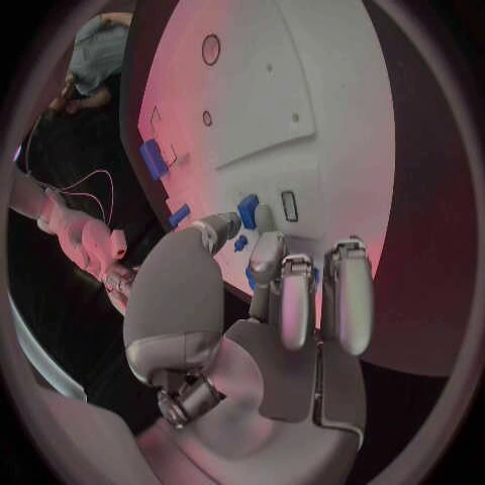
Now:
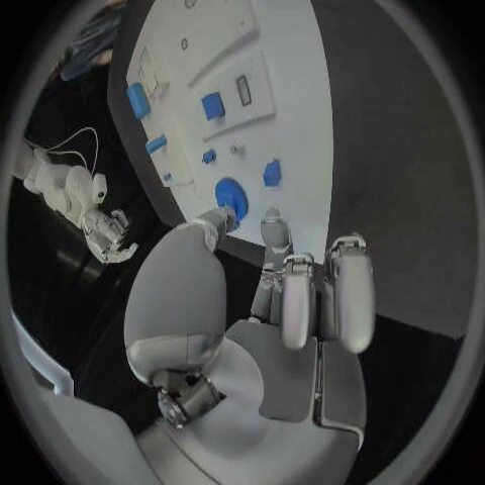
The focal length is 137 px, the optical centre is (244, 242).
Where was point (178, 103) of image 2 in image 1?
[203, 182]
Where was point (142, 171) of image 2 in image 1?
[162, 217]
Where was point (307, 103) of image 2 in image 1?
[359, 233]
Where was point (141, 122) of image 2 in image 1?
[161, 182]
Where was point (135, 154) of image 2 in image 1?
[154, 200]
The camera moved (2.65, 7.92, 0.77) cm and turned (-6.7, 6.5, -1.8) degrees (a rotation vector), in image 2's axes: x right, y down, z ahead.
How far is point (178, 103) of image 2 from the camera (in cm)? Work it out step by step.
Same point in image 1: (203, 182)
Lens distortion: too large to triangulate
Depth by eye ≈ 14.8 cm
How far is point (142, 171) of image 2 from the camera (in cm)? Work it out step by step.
Same point in image 1: (162, 217)
Lens distortion: too large to triangulate
Depth by eye ≈ 42.6 cm
